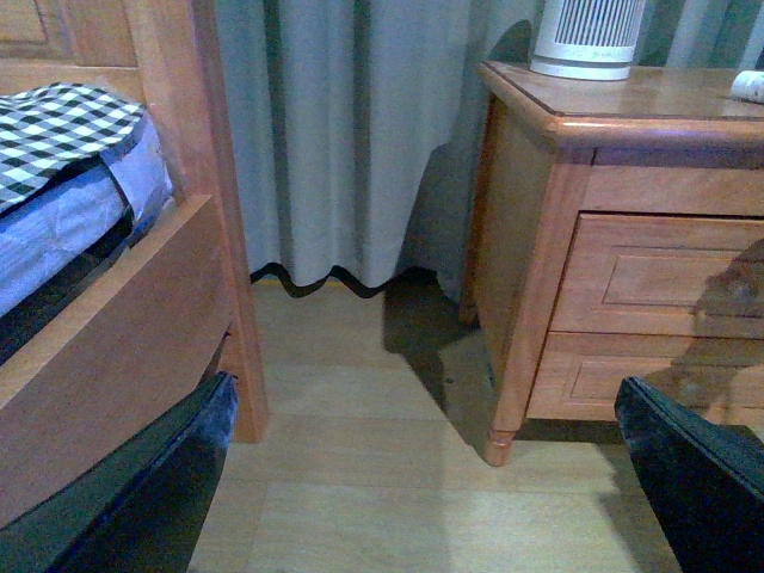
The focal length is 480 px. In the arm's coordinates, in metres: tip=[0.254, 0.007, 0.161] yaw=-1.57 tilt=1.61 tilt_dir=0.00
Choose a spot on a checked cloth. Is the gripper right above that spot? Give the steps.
Checked cloth: pixel (56, 124)
Spot straight below the gripper: below the image
Offset right in the image ≈ -0.260 m
Offset up in the image ≈ 0.307 m
Image right, in the arm's axes = (cos(yaw), sin(yaw)) = (cos(-1.57), sin(-1.57)) = (0.001, -1.000)
Image up, in the arm's axes = (-sin(yaw), cos(yaw)) = (1.000, 0.001)
Move = offset right × image right + offset up × image up = -0.260 × (0.001, -1.000) + 0.307 × (1.000, 0.001) = (0.307, 0.260) m
Goal = tip + move = (0.254, 0.007) + (0.307, 0.260) = (0.561, 0.267) m
Length of the move = √(0.307² + 0.260²) = 0.402 m
Lined up (within 0.02 m)? 0.402 ≥ 0.02, so no
